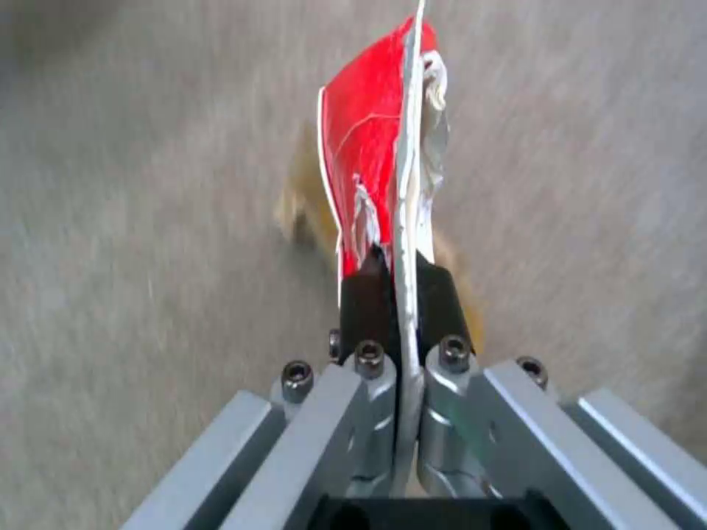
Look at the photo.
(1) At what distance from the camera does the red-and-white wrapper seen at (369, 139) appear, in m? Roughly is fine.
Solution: About 0.14 m from the camera.
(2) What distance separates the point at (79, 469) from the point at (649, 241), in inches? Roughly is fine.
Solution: Somewhere around 21 in.
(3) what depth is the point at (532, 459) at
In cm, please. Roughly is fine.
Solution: 7 cm from the camera.
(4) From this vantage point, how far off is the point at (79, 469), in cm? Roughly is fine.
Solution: Estimated at 26 cm.
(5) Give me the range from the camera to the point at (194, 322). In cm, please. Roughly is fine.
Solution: The point at (194, 322) sits about 30 cm away.
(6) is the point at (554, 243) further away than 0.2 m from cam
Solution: Yep
